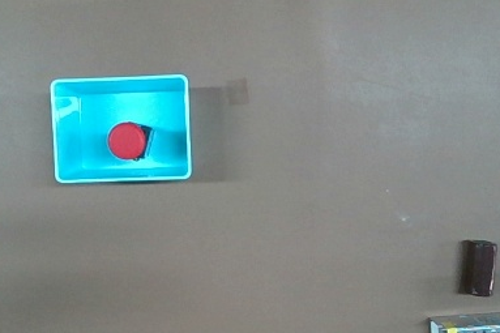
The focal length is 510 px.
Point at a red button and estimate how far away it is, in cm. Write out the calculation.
Position in the image: (128, 139)
Opposite edges: (109, 140), (146, 140)
Size in pixels = 146 − 109 = 37 px
Real size ≈ 3.9 cm
Distance = focal length × real size / size in pixels = 510 × 3.9 / 37 = 53.8 cm
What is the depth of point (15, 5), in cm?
59.2
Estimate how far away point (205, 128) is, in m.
0.596
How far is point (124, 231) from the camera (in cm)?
60.6
